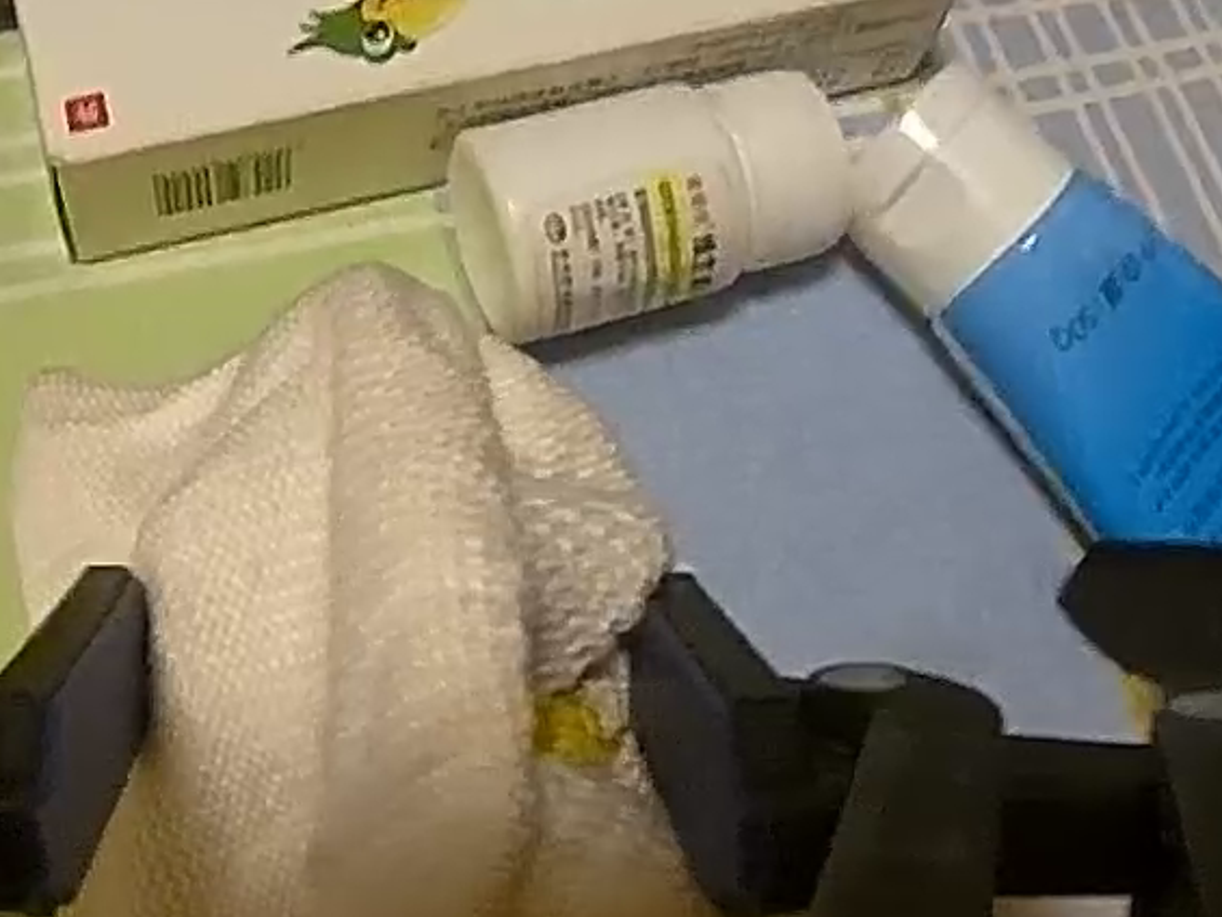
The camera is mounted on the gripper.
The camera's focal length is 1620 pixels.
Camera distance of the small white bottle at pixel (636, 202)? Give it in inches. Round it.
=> 8
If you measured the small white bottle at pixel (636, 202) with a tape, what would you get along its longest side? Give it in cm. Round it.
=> 5
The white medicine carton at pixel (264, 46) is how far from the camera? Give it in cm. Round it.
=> 20
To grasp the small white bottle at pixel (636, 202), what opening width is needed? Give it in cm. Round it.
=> 3
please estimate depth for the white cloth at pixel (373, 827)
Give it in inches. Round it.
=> 5
